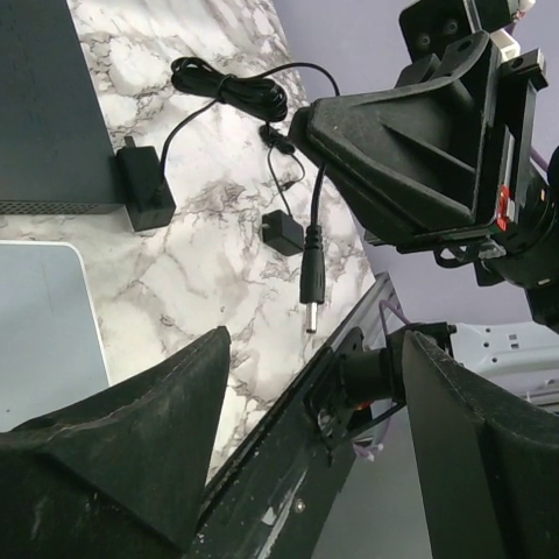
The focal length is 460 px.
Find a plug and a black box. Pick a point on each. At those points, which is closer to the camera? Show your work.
Plug: at (149, 200), depth ≈ 31.7 cm
Black box: at (35, 148), depth ≈ 26.0 cm
Depths: 26.0 < 31.7
Closer to the camera: black box
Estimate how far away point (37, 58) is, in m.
0.277
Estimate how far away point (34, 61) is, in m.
0.274
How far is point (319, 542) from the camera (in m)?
0.449
